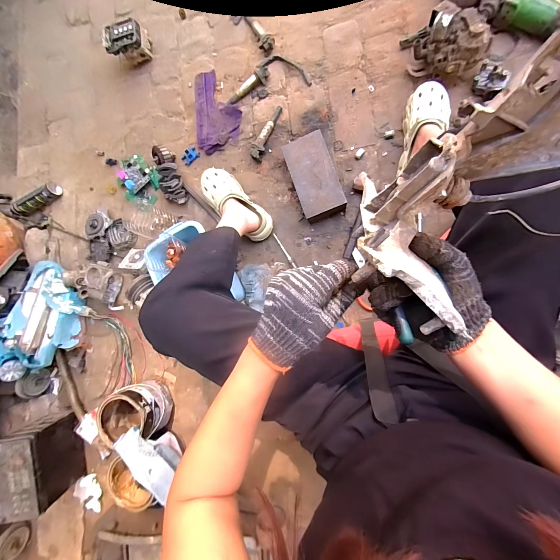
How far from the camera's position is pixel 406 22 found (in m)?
0.728

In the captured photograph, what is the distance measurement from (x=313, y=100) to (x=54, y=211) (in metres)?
1.014

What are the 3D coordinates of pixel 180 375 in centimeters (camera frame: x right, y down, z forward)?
(-34.1, 32.7, 92.3)

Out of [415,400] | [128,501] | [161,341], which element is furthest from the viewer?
[128,501]

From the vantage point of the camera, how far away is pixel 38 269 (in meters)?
0.932

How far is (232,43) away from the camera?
0.849 metres

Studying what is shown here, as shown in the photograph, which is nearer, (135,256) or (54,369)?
(135,256)

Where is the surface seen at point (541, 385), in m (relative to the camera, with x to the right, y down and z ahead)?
(0.261, 0.106, 0.270)

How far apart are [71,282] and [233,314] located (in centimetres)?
75.0

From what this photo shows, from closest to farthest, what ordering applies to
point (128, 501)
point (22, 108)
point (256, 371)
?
point (256, 371) < point (128, 501) < point (22, 108)

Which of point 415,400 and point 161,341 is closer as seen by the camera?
point 415,400

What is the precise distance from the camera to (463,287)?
26.2cm

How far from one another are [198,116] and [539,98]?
3.076 ft

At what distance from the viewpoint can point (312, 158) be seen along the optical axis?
74.6 centimetres

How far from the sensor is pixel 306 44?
0.798 metres

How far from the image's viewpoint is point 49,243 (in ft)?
3.348

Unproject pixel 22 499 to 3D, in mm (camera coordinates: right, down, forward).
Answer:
(-760, 647, 798)

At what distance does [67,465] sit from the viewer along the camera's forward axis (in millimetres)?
921

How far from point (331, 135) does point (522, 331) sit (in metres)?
0.684

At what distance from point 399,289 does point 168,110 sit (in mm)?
992

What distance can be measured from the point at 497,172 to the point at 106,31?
1170 mm

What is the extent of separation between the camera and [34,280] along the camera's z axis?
930mm
